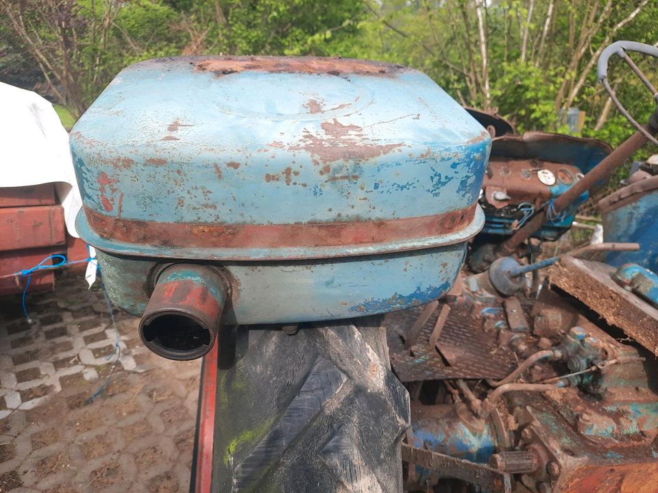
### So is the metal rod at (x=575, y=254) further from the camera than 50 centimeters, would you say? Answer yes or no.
yes

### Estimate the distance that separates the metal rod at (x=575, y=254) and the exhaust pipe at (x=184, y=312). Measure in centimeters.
79.0 centimeters

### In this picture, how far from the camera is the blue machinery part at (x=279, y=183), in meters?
0.599 meters

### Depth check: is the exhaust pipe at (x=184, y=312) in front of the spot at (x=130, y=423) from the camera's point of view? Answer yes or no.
yes

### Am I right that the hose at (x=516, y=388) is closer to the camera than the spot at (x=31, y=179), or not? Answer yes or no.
yes

